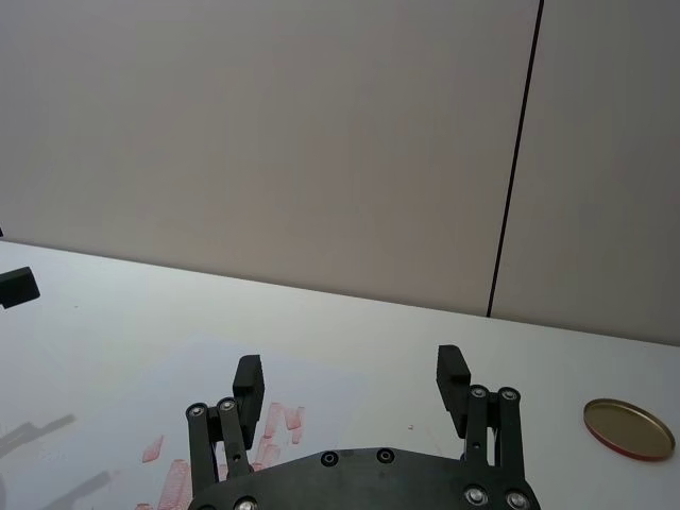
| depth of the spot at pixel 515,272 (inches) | 20 |
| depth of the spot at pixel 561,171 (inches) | 18 |
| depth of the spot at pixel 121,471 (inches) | 13 |
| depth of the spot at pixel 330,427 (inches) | 14 |
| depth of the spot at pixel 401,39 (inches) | 17 |
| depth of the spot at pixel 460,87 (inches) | 17 |
